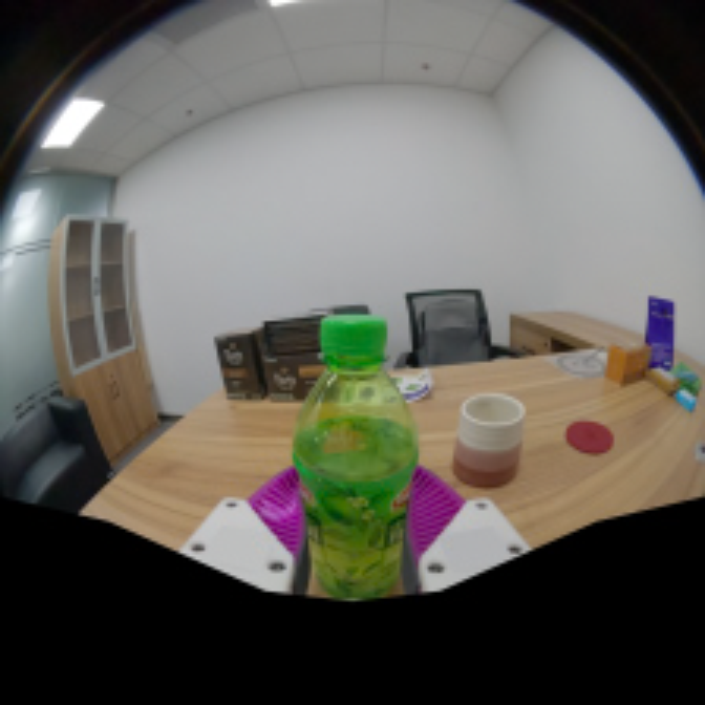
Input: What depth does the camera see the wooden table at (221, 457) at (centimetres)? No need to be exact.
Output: About 35 cm
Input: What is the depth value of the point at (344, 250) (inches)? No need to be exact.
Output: About 62 in
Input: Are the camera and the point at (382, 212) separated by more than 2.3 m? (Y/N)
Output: N
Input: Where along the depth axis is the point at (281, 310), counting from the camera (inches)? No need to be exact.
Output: About 67 in
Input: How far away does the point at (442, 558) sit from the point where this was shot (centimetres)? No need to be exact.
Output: About 6 cm
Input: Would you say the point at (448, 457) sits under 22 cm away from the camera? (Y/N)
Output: N
